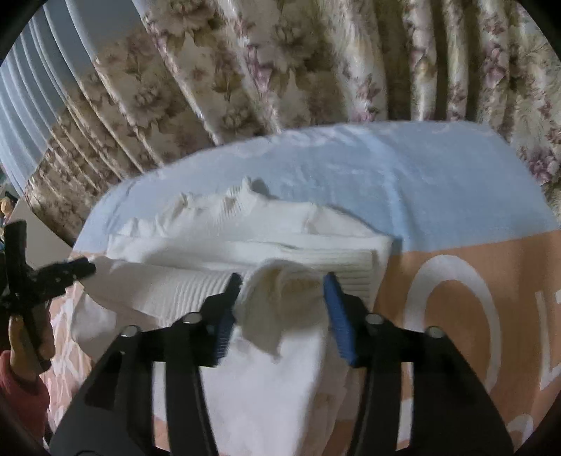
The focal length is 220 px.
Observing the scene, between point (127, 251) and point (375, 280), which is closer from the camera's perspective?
point (375, 280)

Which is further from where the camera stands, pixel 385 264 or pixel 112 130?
pixel 112 130

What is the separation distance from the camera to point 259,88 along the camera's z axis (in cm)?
40.3

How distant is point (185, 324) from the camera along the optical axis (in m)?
0.07

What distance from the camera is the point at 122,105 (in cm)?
43.6

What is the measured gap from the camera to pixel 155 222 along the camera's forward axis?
1.017 ft

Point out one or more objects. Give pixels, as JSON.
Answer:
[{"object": "sweater", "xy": [277, 302]}]

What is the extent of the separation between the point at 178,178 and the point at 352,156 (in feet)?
1.05

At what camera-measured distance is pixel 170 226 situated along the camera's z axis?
293 millimetres

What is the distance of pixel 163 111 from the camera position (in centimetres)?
54.0

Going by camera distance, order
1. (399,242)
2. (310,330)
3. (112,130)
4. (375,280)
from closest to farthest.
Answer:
1. (310,330)
2. (375,280)
3. (399,242)
4. (112,130)

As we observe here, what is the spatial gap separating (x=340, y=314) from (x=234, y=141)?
24.62 inches

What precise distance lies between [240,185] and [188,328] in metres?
0.25

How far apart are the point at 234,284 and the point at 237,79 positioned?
1.914 feet

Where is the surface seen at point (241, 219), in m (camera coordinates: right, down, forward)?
(-0.045, -0.006, 0.252)

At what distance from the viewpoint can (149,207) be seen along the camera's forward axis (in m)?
0.36

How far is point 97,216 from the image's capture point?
449 mm

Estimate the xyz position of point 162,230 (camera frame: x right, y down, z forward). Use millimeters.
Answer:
(-178, 9, 295)
